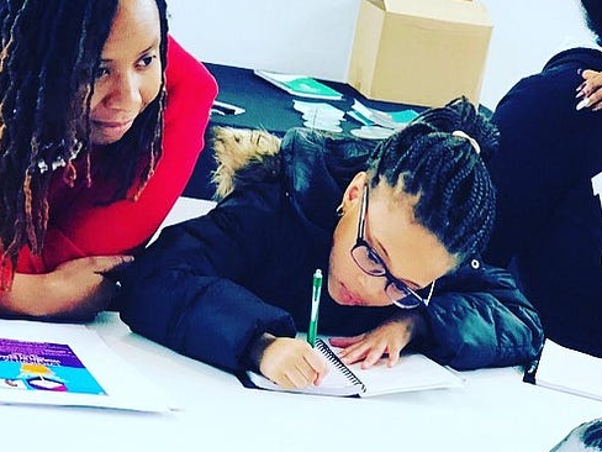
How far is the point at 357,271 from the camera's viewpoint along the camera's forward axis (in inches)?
72.7

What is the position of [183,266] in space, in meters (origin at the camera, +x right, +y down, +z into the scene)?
(-0.17, 0.06, 1.82)

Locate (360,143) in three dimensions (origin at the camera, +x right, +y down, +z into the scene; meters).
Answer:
(0.09, -0.13, 2.01)

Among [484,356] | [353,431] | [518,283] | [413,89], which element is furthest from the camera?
[413,89]

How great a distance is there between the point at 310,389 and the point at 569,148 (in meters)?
0.76

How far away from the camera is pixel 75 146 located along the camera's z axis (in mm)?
1757

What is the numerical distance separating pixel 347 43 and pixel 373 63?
0.19 m

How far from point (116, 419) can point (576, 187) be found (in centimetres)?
104

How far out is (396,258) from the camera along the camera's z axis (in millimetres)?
1799

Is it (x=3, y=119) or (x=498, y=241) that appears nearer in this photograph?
(x=3, y=119)

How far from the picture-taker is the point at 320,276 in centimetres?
185

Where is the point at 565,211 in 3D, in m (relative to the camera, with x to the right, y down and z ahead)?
(0.47, -0.03, 2.25)

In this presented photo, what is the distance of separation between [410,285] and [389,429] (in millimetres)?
232

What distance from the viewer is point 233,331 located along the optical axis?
5.67ft

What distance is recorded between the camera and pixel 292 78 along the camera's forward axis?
3395 millimetres

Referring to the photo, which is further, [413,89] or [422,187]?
[413,89]

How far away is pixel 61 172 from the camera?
6.02 feet

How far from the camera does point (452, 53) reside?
11.1ft

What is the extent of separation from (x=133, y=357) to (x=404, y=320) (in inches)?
16.7

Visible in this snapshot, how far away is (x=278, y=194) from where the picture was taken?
75.9 inches

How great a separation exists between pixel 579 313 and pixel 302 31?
1479 mm

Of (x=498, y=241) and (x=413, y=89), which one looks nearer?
(x=498, y=241)

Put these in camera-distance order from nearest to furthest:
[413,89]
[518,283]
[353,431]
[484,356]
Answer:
[353,431] < [484,356] < [518,283] < [413,89]
